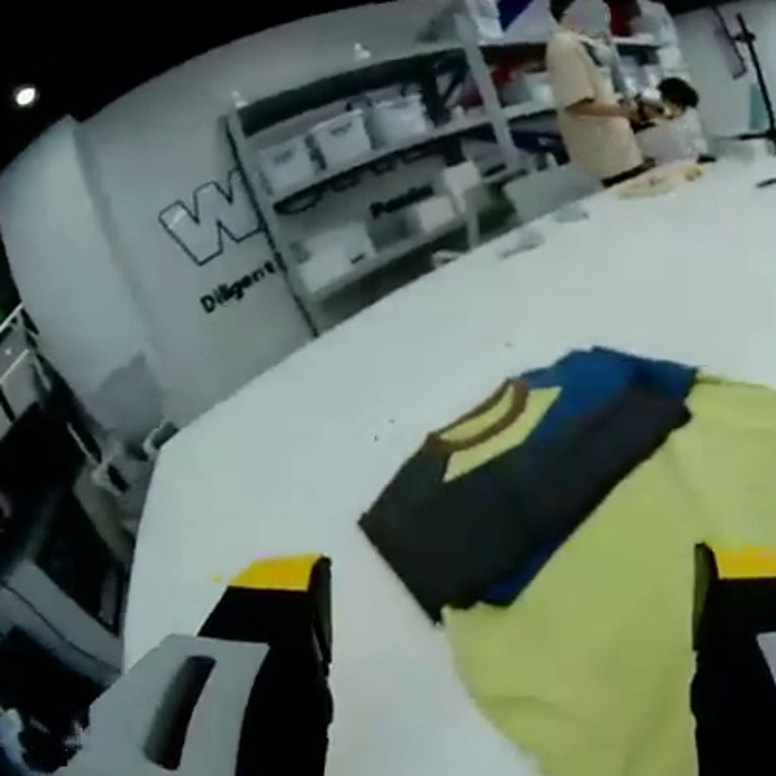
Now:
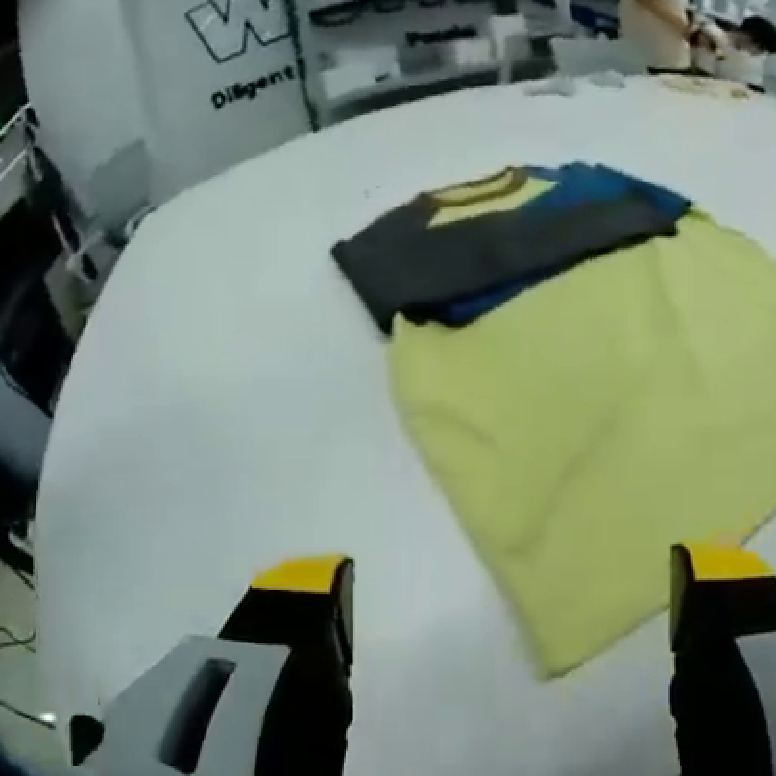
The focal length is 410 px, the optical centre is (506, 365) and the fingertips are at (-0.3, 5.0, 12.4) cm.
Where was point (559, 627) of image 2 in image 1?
out of view
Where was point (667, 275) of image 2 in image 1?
[694, 474]
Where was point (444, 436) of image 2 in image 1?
[527, 722]
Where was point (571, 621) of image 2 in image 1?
out of view
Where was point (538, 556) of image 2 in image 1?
out of view
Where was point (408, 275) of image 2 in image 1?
[444, 552]
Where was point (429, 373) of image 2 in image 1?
[495, 662]
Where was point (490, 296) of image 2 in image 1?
[531, 561]
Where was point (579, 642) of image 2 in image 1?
out of view
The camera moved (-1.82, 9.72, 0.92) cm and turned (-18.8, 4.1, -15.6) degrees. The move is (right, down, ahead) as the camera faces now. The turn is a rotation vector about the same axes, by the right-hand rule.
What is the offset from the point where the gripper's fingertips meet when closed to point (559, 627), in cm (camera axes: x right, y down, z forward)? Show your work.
Match in image 1: out of view, so can't triangulate
Estimated depth: about 15.0 cm
Right of the camera: about 2.3 cm
Down from the camera: about 11.3 cm
From the fingertips = (right, down, depth) - fingertips = (2.3, 11.3, 15.0) - (-0.3, 5.0, 12.4) = (2.6, 6.3, 2.6) cm
Is that point where the fingertips would close? no
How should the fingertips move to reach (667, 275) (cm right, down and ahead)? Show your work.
Match in image 1: (694, 474)
Lens distortion: too large to triangulate
Estimated depth: about 30.8 cm
Right of the camera: about 13.1 cm
Down from the camera: about -7.3 cm
From the fingertips = (right, down, depth) - fingertips = (13.1, -7.3, 30.8) - (-0.3, 5.0, 12.4) = (13.4, -12.3, 18.4) cm
Is that point where the fingertips would close? no
